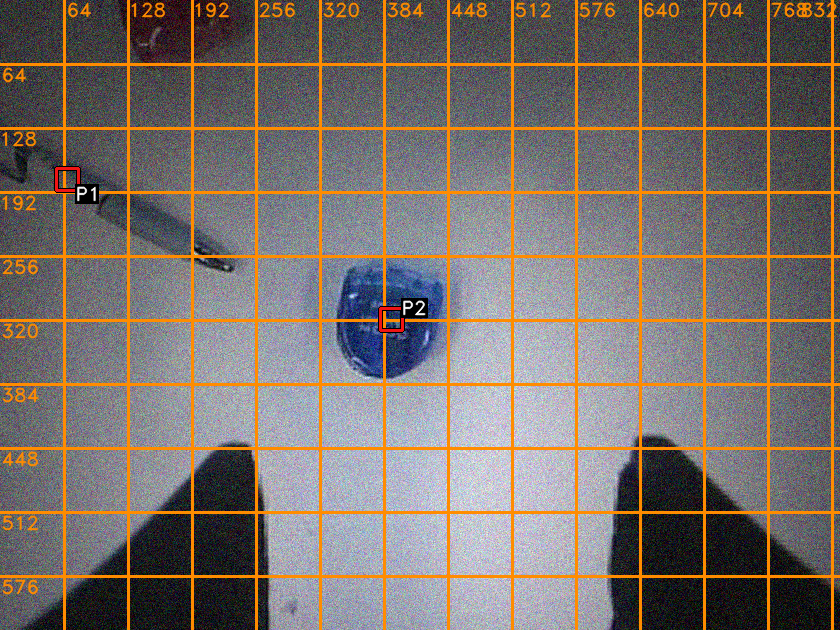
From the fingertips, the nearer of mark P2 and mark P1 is mark P2.
